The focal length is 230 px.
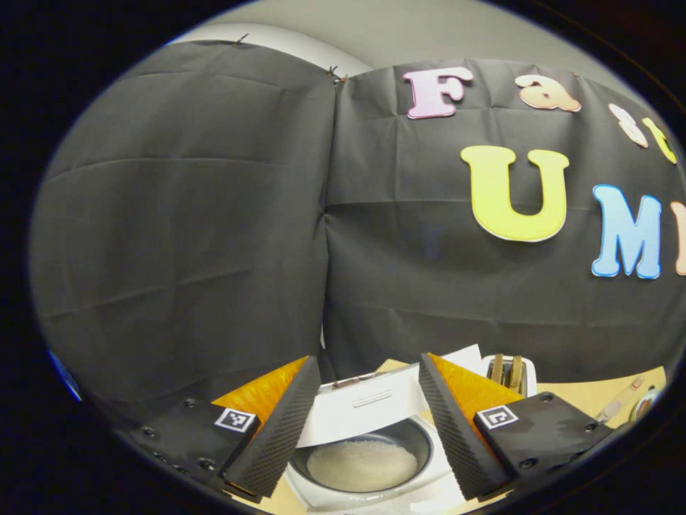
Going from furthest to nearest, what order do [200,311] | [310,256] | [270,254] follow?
1. [310,256]
2. [270,254]
3. [200,311]

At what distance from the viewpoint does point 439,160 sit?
630mm

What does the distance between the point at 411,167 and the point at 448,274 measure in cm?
42.0

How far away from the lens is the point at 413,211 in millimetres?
699

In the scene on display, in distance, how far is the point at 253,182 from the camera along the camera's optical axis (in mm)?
697

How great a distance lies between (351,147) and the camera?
83.7 cm

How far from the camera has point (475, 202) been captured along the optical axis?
22.48 inches

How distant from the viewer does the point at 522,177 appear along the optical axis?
47.8cm

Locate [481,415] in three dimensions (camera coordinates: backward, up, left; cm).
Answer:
(-5.7, -7.2, -5.3)

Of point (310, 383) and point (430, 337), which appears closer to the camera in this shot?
point (310, 383)

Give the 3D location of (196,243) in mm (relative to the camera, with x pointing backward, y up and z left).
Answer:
(-586, 48, 444)

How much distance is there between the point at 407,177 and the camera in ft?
2.302

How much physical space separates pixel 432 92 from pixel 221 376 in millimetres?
1432

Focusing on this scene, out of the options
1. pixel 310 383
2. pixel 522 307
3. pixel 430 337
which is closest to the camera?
pixel 310 383

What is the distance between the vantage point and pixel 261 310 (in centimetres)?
76.6

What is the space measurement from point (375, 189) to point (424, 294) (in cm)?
44.5

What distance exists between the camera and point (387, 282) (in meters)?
0.766

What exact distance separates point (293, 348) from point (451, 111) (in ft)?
3.932

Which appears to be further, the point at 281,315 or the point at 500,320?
the point at 281,315

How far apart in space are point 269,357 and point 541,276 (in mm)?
992

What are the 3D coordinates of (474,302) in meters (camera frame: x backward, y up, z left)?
(-0.600, -0.158, -0.396)

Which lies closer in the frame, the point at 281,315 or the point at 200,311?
the point at 200,311

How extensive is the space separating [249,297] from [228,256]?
178 millimetres
